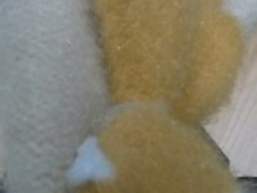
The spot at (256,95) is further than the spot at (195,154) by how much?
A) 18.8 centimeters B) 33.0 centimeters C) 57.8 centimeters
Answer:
A)
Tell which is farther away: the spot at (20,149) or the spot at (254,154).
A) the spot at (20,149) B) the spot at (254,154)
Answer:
B)
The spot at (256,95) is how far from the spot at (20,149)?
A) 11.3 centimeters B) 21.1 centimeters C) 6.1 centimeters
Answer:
B)
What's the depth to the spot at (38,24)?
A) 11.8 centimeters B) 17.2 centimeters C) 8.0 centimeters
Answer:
C)
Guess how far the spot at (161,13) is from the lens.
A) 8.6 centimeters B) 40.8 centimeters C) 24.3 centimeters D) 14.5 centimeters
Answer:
A)
